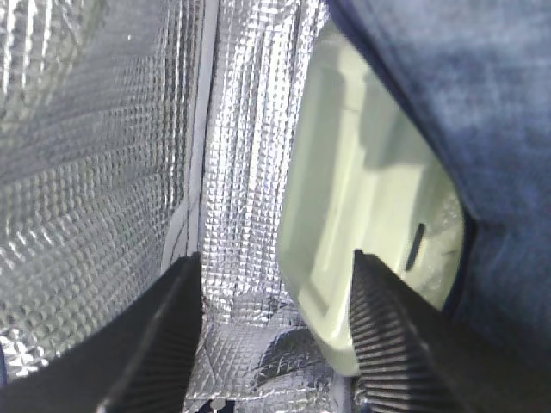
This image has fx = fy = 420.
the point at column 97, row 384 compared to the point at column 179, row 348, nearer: point at column 97, row 384
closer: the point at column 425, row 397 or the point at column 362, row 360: point at column 425, row 397
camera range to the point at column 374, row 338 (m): 0.10
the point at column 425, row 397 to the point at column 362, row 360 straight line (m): 0.04
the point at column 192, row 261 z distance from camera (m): 0.11
